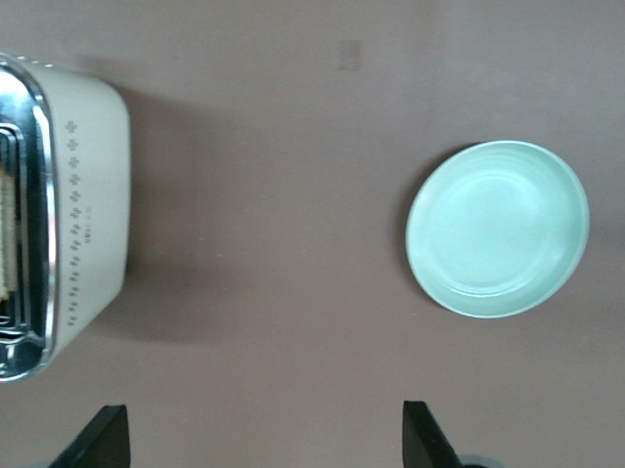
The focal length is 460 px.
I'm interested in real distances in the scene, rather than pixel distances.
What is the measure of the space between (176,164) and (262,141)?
0.314ft

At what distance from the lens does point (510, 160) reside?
50.1 centimetres

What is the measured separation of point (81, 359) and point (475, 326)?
470 mm

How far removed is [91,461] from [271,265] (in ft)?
1.333

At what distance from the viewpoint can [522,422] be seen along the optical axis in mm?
591

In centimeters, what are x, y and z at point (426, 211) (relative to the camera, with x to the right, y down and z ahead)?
(12.3, -2.4, 50.7)

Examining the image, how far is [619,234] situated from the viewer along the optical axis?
542 millimetres

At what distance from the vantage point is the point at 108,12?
456mm

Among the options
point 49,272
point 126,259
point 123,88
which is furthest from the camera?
point 126,259

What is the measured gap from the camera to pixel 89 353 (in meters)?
0.536

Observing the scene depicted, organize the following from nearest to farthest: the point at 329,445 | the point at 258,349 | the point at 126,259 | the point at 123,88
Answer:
the point at 123,88 < the point at 126,259 < the point at 258,349 < the point at 329,445

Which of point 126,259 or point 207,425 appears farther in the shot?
point 207,425

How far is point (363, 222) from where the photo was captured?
0.520 meters

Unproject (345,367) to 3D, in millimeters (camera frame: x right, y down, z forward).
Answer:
(40, 161, 559)

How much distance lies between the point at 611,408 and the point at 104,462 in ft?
2.164

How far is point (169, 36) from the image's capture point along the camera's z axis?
46.4 cm

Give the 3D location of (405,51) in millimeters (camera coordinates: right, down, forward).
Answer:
(96, -188, 482)

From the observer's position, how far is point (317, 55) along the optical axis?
47.7 cm

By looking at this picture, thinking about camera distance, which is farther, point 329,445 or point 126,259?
point 329,445

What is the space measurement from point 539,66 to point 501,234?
18.2 cm

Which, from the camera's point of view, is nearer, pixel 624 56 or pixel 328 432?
pixel 624 56

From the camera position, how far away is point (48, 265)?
13.04 inches

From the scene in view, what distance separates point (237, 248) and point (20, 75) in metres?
0.273
